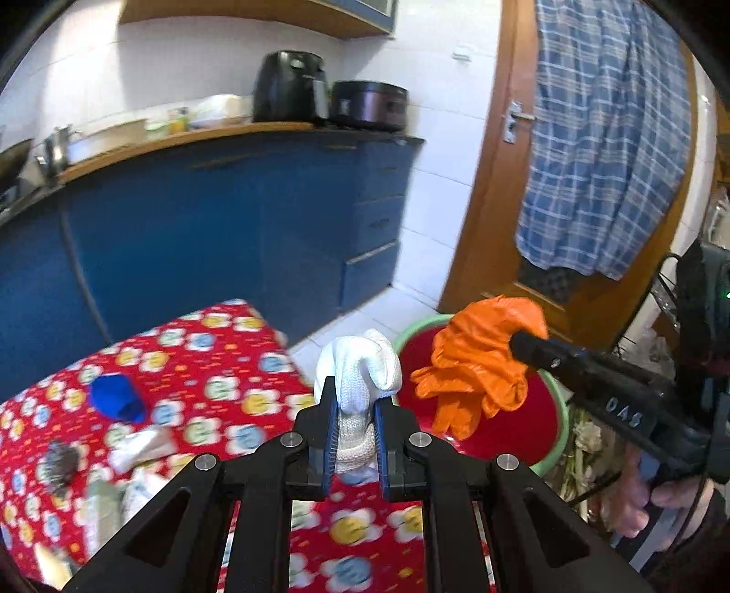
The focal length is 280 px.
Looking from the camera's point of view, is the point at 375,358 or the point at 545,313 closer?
the point at 375,358

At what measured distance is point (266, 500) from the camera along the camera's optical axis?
2.10 inches

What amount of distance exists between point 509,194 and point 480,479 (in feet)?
3.650

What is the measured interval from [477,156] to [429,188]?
0.894 feet

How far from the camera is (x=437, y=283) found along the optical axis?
1329 mm

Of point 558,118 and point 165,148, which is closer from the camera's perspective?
point 165,148

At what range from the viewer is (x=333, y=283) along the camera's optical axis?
109.4 centimetres

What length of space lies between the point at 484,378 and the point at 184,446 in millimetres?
279

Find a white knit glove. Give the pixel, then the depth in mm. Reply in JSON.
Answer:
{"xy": [360, 370], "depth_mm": 103}

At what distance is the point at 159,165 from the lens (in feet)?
1.292

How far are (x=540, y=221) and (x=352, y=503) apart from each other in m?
1.033

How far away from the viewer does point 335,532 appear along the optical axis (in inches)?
7.25

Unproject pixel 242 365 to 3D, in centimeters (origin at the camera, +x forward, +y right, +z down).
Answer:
(31.9, -14.2, 6.5)

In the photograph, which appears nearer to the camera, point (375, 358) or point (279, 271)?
point (375, 358)

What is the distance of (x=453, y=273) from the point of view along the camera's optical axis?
1.216 meters

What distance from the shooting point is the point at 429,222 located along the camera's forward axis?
1207 millimetres

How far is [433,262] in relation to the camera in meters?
1.293

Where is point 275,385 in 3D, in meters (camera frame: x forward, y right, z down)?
(0.302, -0.093, 0.083)
